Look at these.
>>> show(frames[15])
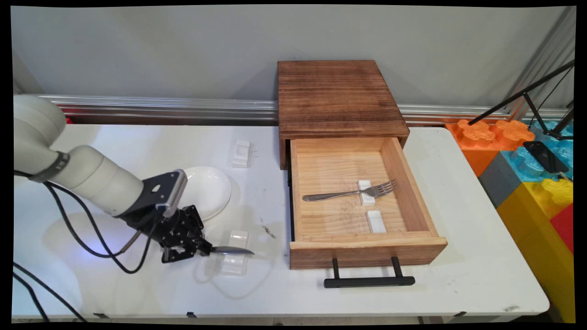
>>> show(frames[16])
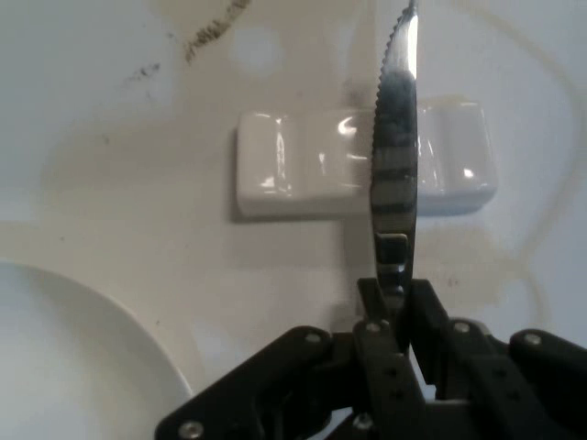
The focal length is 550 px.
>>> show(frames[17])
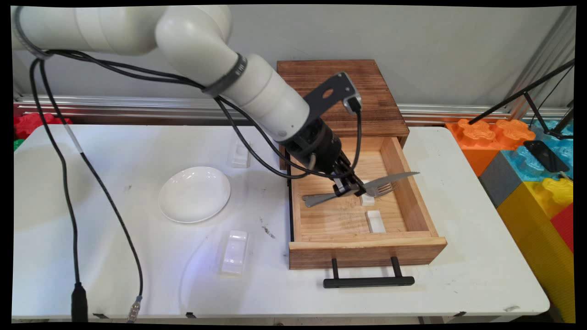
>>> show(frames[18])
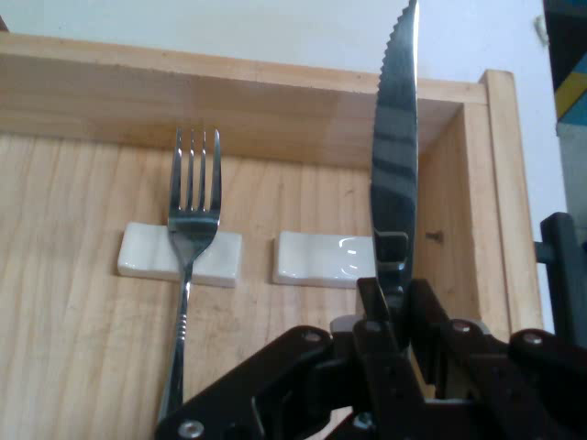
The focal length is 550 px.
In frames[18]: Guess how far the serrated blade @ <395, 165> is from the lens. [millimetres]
174
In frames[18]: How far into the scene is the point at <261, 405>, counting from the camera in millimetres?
114
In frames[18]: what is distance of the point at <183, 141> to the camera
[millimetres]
387
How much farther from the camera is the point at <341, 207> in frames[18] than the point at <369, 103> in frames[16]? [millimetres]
167
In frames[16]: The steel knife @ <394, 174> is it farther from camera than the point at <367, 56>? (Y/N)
N
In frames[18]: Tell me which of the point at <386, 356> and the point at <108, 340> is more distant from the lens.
point at <108, 340>
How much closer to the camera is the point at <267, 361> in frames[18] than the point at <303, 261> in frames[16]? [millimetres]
89
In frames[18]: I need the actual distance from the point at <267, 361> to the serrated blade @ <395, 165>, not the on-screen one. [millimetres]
79
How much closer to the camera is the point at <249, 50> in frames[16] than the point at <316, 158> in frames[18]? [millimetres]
168
